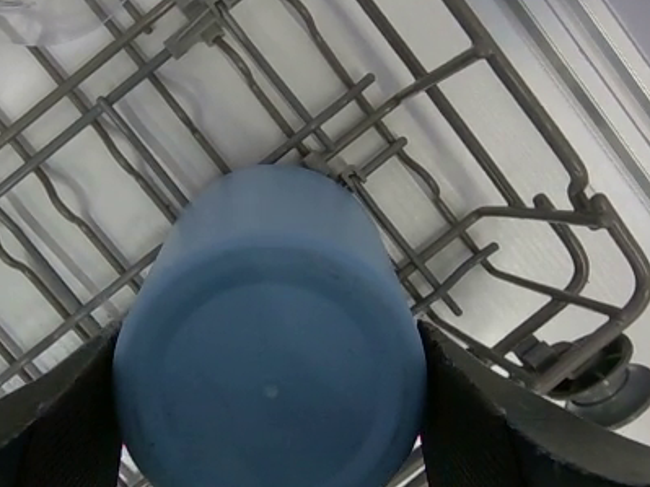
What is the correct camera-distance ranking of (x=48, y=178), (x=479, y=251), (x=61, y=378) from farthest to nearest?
1. (x=479, y=251)
2. (x=48, y=178)
3. (x=61, y=378)

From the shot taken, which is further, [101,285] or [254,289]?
[101,285]

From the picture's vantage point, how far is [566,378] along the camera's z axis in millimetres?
184

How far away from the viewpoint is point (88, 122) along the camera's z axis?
24.2 cm

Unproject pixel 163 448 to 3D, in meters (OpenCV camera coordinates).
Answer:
(-0.031, 0.039, 0.119)

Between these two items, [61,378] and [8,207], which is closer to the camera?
[61,378]

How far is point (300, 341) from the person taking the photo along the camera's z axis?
0.386ft

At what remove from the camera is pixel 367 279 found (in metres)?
0.118

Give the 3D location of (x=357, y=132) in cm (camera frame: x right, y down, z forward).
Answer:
(1.3, -4.4, 25.4)

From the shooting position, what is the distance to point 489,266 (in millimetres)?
265

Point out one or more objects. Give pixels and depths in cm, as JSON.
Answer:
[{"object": "blue cup", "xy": [250, 349], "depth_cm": 11.7}]

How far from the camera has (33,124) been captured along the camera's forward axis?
0.790 ft

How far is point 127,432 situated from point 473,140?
186mm

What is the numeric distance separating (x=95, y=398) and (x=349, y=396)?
46 millimetres

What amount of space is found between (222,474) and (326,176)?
0.486 feet

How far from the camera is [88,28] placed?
9.45 inches

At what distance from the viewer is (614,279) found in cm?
28.1

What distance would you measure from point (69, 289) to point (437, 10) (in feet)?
0.603
